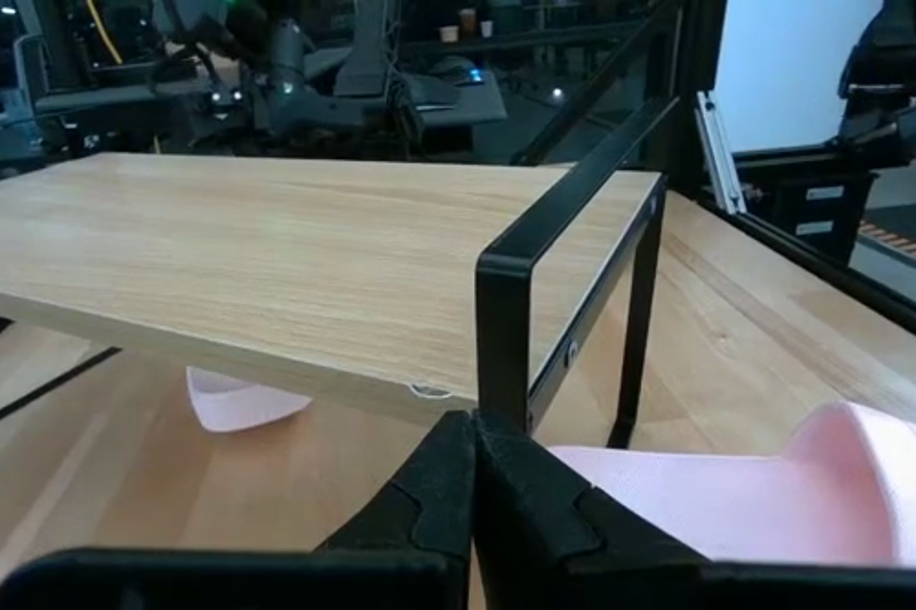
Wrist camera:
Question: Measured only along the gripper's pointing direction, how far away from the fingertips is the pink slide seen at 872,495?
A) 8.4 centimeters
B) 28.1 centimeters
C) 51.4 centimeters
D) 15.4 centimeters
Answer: A) 8.4 centimeters

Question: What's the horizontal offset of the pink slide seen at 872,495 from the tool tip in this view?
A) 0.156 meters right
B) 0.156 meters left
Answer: A) 0.156 meters right

